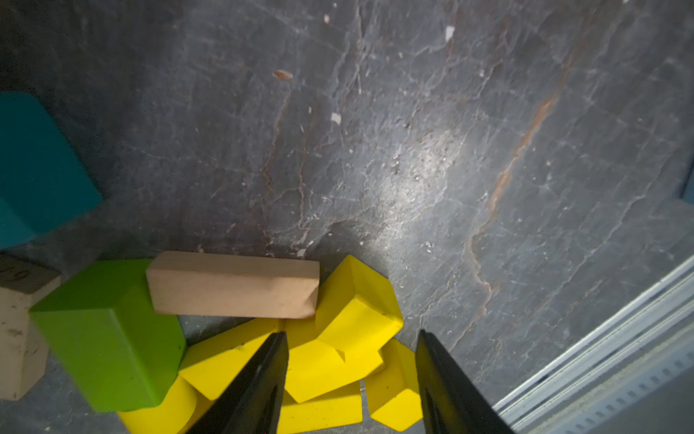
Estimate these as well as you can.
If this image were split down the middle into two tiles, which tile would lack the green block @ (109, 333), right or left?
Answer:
right
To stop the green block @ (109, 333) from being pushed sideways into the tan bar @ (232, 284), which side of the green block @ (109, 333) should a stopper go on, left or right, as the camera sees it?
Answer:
right
